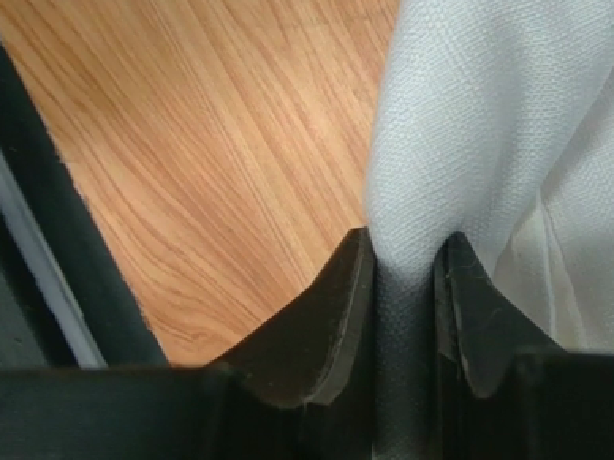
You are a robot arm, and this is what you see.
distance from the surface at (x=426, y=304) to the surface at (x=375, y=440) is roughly 26 millimetres
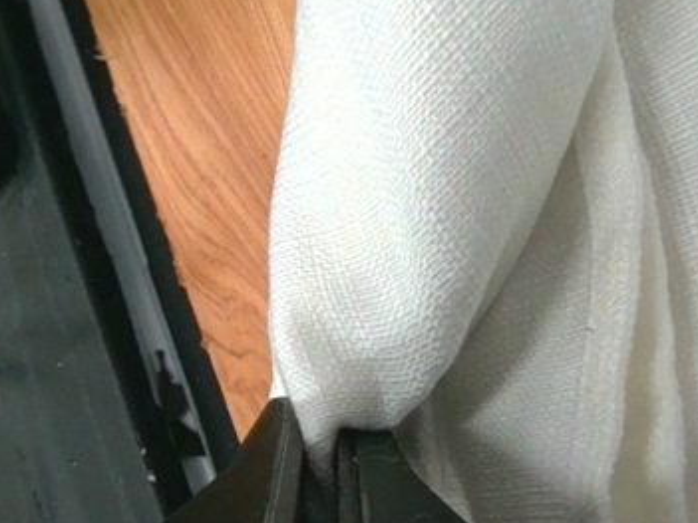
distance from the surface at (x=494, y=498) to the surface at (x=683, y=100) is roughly 64 millimetres
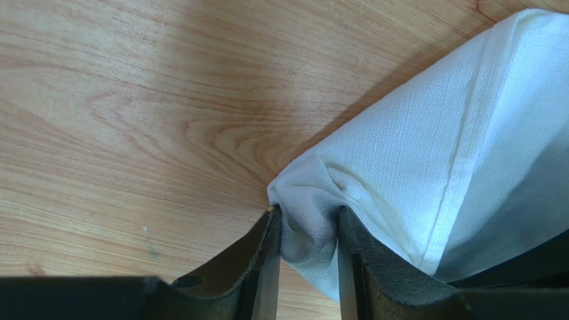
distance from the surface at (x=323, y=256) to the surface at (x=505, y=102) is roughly 105 millimetres
